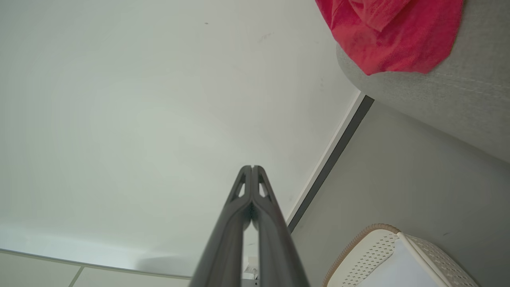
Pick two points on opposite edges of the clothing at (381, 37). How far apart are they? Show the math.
Actual size ≈ 11.8 cm
Endpoints: (334, 37), (456, 37)
Apparent size = 456 - 334 = 122 px
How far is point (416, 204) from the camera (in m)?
0.46
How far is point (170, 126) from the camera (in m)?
0.65
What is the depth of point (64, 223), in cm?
83.5
